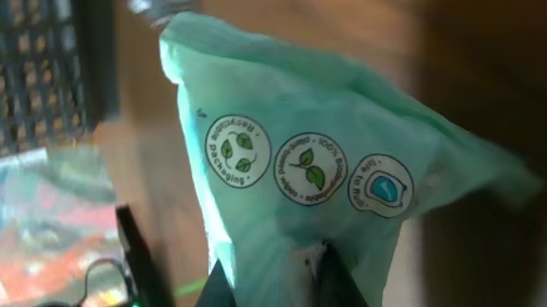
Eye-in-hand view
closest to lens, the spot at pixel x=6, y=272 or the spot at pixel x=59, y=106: the spot at pixel x=59, y=106
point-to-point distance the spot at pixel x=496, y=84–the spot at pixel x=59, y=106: 49.1 cm
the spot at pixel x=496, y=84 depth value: 9.0 cm
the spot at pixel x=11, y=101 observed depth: 43.6 cm
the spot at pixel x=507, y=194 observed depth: 9.3 cm
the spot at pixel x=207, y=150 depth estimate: 7.9 cm
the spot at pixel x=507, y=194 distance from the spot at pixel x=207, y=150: 6.9 cm
